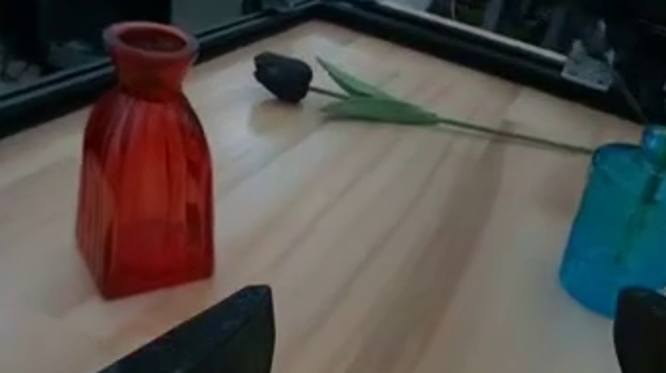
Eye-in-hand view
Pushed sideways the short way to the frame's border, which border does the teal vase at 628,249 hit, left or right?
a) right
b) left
a
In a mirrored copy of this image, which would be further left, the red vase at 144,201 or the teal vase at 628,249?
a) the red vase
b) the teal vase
b
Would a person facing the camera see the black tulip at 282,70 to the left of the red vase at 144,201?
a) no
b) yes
b
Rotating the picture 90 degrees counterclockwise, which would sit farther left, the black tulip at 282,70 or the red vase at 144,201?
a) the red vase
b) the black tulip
b
